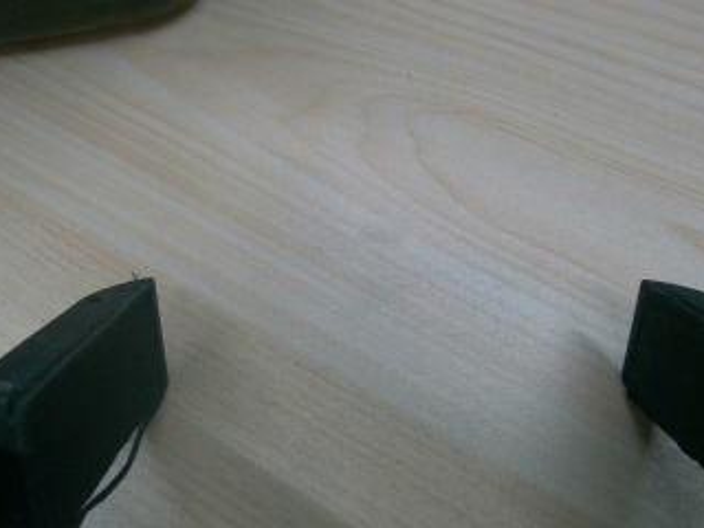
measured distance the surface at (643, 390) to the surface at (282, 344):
7 cm
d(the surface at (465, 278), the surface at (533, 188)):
3 cm
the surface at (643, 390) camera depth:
9 cm
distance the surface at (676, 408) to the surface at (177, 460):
9 cm
